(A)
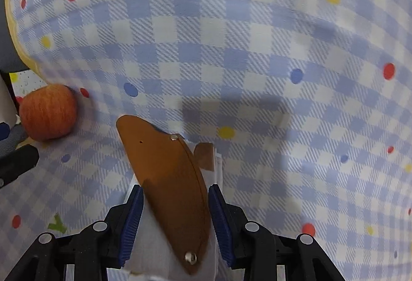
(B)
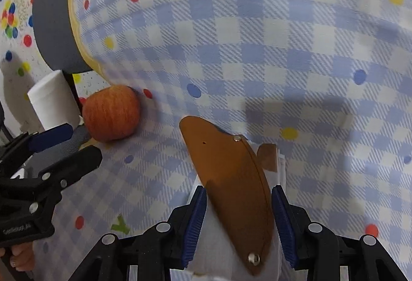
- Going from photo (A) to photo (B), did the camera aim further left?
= yes
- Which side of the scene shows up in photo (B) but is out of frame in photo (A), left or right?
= left
